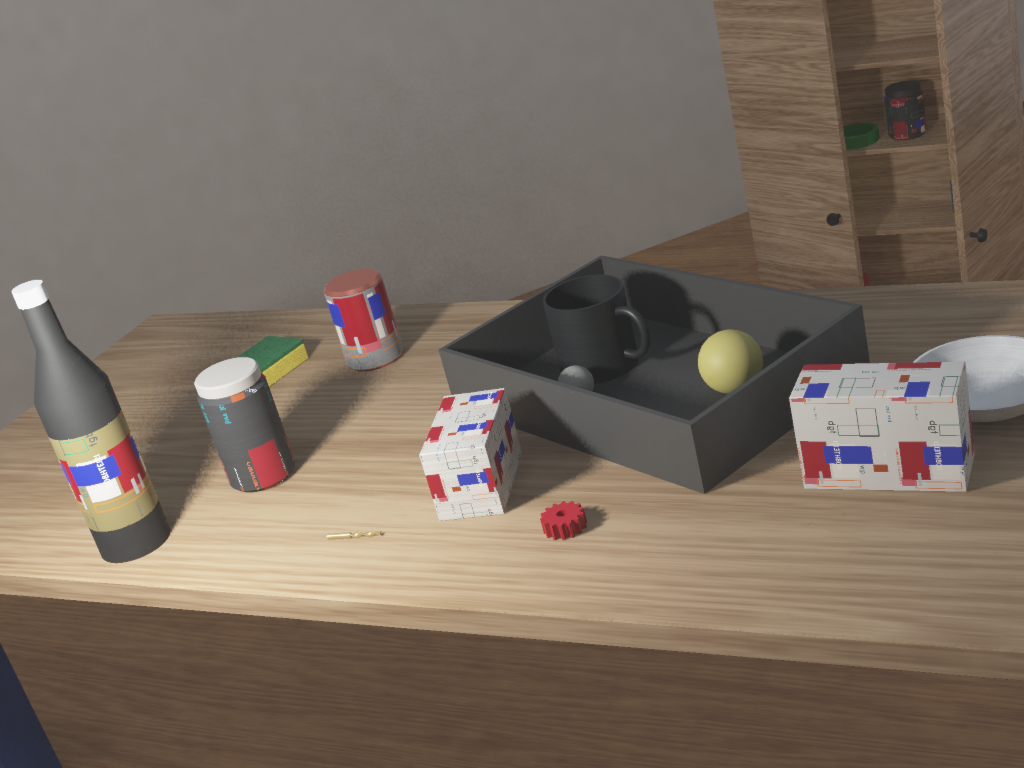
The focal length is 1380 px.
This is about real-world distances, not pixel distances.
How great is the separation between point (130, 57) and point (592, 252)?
1440mm

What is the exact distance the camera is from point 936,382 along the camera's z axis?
1.179 meters

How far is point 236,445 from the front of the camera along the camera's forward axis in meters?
1.470

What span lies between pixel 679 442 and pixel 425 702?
4.570 ft

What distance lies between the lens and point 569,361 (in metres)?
1.533

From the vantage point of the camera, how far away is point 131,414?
1769mm

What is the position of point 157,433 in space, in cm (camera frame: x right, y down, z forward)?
(-43.6, 6.1, 169.9)

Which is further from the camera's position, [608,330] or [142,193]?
[142,193]

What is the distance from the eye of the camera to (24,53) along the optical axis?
3.430 meters

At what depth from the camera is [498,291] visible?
4099mm

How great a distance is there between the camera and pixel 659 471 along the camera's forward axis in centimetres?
132.7

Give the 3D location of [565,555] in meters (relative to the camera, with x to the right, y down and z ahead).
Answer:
(0.049, 0.156, 1.253)

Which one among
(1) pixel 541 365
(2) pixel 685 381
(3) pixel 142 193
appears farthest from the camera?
(3) pixel 142 193

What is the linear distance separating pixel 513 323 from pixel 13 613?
6.675 feet

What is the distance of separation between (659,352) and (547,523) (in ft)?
1.171

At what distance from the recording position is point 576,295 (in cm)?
157.9

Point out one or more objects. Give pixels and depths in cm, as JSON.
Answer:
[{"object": "bowl", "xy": [988, 373], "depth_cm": 134.7}]

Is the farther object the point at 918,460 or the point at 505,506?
the point at 505,506
